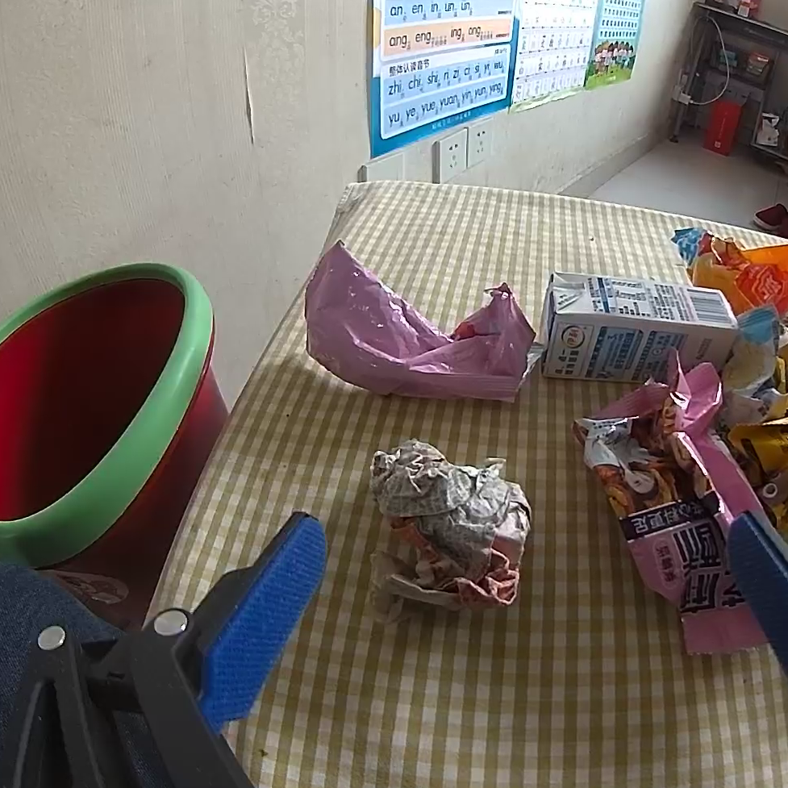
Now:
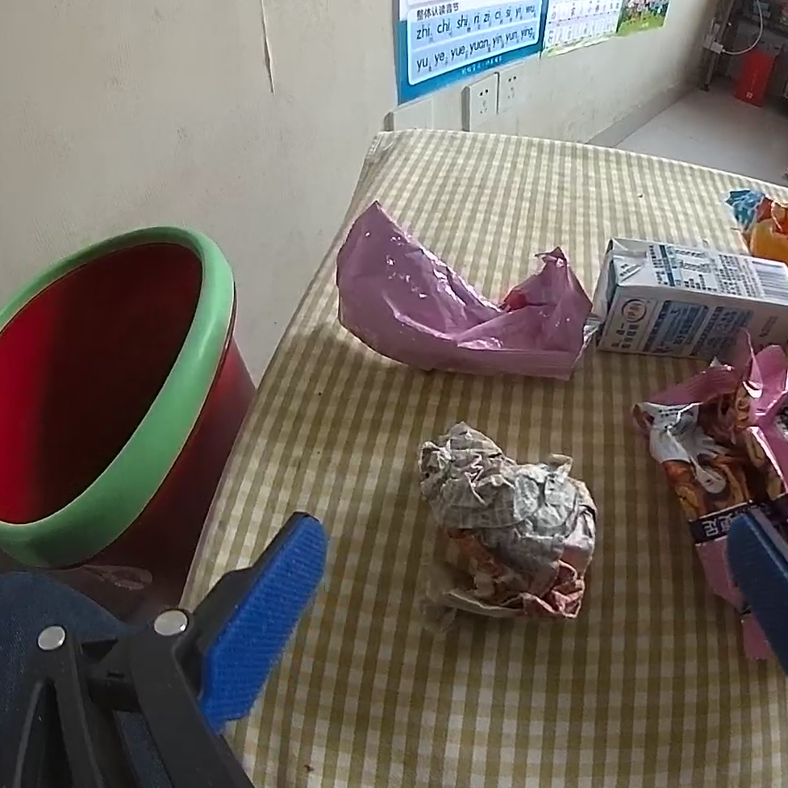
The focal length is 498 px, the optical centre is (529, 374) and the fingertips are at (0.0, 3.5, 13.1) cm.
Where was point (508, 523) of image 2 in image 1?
[442, 510]
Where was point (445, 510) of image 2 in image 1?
[388, 502]
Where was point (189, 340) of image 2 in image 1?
[170, 365]
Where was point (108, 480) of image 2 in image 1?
[91, 484]
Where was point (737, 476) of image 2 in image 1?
[666, 478]
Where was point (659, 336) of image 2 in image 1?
[599, 362]
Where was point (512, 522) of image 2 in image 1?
[446, 509]
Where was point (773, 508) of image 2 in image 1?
[702, 507]
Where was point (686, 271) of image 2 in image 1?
[622, 299]
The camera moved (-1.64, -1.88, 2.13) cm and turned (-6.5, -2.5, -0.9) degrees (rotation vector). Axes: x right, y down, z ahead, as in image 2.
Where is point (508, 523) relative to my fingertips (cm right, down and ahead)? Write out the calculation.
In image 1: (442, 510)
Lens distortion: small
Corrected for the turn = (442, 510) rotated by (6.5, 2.5, 0.9) degrees = (464, 449)
Disparity in y = 449 - 523 = -74 px
Pixels from centre = 449 - 374 = 75 px
Depth = (focal length * move down - pixels from centre * move ahead) / disparity = (498 * (-1.88) - 75 * 2.13) / (-74) = (-936.24 - 159.75) / (-74) = -1095.99 / (-74) = 14.8 cm
Right of the camera ~ -0.7 cm
Down from the camera ~ 4.6 cm
From the fingertips = (right, down, depth) - fingertips = (-0.7, 4.6, 14.8) - (0.0, 3.5, 13.1) = (-0.7, 1.1, 1.7) cm
If I closed now, would that point be between the fingertips? maybe
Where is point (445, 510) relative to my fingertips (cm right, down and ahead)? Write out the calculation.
In image 1: (388, 502)
Lens distortion: small
Corrected for the turn = (388, 502) rotated by (6.5, 2.5, 0.9) degrees = (413, 440)
Disparity in y = 440 - 510 = -70 px
Pixels from centre = 440 - 374 = 66 px
Depth = (focal length * move down - pixels from centre * move ahead) / disparity = (498 * (-1.88) - 66 * 2.13) / (-70) = (-936.24 - 140.58) / (-70) = -1076.82 / (-70) = 15.4 cm
Right of the camera ~ -2.7 cm
Down from the camera ~ 4.4 cm
From the fingertips = (right, down, depth) - fingertips = (-2.7, 4.4, 15.4) - (0.0, 3.5, 13.1) = (-2.7, 0.9, 2.3) cm
If I closed now, would that point be between the fingertips? no
